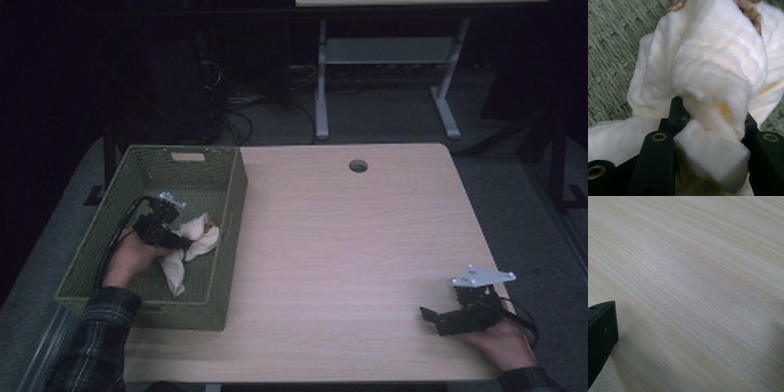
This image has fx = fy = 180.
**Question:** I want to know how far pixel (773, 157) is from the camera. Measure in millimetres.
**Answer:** 60 millimeters

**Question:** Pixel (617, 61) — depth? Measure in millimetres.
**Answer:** 131 millimeters

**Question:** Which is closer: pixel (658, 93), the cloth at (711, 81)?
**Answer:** the cloth at (711, 81)

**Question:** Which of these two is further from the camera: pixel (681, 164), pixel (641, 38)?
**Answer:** pixel (641, 38)

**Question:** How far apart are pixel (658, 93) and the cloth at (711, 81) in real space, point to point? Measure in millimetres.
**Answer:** 42 millimeters

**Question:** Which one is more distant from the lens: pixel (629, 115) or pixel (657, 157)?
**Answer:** pixel (629, 115)

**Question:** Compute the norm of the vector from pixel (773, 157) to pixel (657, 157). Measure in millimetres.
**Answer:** 40 millimeters

